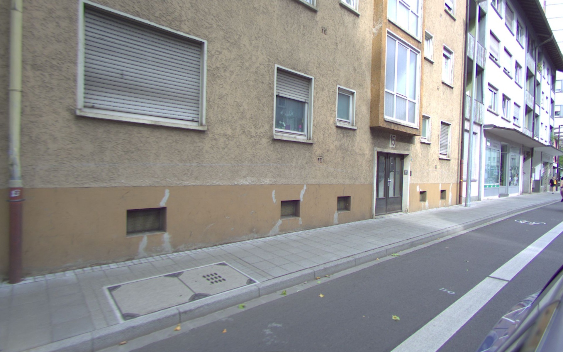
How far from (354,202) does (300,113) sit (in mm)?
2773

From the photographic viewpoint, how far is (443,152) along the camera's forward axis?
12.1 meters

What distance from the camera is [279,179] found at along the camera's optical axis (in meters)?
6.15

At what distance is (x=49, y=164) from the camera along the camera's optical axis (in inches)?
145

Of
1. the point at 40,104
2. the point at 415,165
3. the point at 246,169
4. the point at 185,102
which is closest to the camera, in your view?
the point at 40,104

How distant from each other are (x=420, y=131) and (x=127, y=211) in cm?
898

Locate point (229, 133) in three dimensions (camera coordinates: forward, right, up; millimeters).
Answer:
(5334, -891, 685)

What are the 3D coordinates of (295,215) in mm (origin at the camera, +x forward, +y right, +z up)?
(6619, 408, -932)

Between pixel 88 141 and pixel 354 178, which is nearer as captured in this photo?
pixel 88 141

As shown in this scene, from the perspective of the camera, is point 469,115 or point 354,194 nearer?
point 354,194

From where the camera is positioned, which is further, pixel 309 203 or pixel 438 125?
pixel 438 125

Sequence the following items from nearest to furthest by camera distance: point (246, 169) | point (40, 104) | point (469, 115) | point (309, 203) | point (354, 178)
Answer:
point (40, 104) < point (246, 169) < point (309, 203) < point (354, 178) < point (469, 115)

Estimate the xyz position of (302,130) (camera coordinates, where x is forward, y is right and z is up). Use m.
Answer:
(6.72, 0.57, 0.92)

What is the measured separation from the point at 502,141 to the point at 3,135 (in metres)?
24.5

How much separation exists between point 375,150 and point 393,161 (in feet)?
7.56

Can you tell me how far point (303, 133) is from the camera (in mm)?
6823

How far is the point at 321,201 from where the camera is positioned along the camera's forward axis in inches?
277

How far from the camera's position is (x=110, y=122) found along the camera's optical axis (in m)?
4.10

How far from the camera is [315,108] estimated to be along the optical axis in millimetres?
6826

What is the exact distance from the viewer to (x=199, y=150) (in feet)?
16.3

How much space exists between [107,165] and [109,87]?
3.54ft

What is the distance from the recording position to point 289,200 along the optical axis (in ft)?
21.5

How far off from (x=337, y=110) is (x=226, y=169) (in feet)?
11.4
